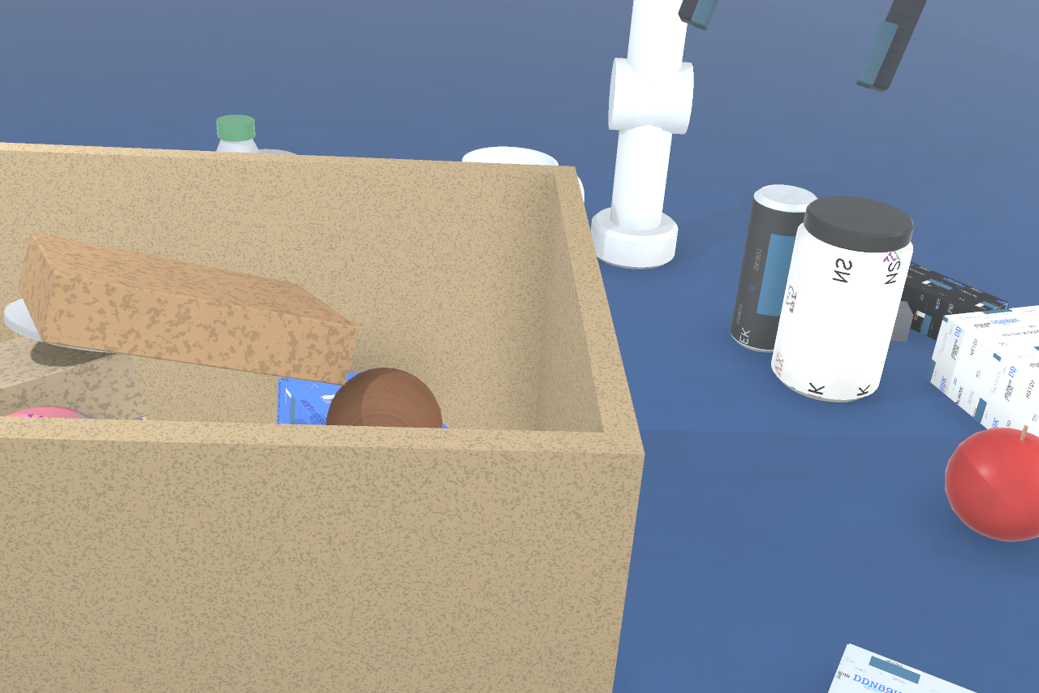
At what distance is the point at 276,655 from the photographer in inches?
16.63

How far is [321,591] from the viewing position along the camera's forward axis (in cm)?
40.8

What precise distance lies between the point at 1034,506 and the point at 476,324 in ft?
1.194

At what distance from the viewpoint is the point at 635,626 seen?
0.618 meters

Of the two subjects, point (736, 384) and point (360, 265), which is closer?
point (360, 265)

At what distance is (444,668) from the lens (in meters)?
0.429

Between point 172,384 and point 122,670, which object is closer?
point 122,670

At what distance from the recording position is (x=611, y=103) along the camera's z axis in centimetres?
100.5

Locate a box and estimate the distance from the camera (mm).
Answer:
(181,312), 473 mm

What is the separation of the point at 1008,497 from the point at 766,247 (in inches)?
11.21

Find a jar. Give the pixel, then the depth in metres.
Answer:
(842, 298), 0.802 metres

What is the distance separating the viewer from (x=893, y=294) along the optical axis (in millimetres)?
807

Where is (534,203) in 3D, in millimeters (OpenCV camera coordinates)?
(9, -85, 641)

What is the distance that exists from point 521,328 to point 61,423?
0.346 m

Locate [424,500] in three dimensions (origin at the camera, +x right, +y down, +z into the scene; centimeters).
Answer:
(-3.4, 5.5, 38.9)

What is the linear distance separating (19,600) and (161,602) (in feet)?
0.173

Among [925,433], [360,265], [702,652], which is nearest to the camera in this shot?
[702,652]

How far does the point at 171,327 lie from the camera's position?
473 millimetres

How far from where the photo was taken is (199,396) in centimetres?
69.7
